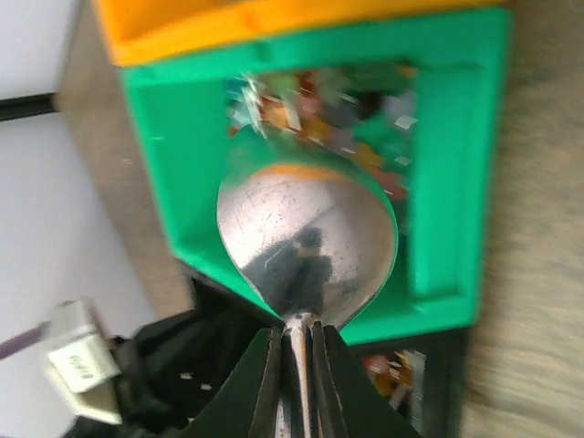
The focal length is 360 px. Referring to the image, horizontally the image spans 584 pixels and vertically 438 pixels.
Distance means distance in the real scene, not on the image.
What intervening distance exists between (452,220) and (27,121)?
752 mm

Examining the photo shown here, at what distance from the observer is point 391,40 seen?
10.3cm

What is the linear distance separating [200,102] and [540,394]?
0.252 metres

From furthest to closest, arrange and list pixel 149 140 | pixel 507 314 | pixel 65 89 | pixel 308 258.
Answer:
1. pixel 65 89
2. pixel 149 140
3. pixel 507 314
4. pixel 308 258

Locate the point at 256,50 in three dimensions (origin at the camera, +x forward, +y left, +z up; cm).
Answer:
(12.1, 1.1, 5.8)

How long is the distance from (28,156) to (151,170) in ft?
1.848

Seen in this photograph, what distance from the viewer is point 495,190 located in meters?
0.157

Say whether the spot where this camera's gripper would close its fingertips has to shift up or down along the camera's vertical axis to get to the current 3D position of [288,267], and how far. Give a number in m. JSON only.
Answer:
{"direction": "up", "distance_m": 0.022}

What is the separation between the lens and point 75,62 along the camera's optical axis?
0.481m

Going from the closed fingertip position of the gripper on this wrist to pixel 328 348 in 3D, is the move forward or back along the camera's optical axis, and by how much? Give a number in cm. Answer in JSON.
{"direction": "back", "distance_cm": 1.8}

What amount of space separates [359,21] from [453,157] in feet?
0.178

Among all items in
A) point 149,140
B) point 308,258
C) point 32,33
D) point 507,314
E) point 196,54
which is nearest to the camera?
point 308,258

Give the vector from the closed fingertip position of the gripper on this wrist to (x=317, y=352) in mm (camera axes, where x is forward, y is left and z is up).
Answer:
(-18, -4, 5)

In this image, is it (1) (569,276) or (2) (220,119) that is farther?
(2) (220,119)

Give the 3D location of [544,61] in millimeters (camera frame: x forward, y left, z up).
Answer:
(128, -92, 57)

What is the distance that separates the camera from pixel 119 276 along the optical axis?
69.6cm

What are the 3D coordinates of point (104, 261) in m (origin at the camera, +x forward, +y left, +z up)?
(0.682, 0.358, -0.082)

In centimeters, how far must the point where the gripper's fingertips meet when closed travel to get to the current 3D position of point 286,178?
4.5

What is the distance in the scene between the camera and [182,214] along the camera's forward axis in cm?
23.5

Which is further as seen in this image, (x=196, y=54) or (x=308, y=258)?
(x=196, y=54)

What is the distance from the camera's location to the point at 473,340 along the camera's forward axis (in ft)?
0.641

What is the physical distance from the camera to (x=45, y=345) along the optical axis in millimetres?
194

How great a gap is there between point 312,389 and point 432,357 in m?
0.110

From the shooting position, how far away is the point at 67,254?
2.123ft

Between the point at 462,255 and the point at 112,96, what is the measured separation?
0.438 metres

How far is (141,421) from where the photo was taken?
0.711ft

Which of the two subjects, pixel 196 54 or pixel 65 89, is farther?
pixel 65 89
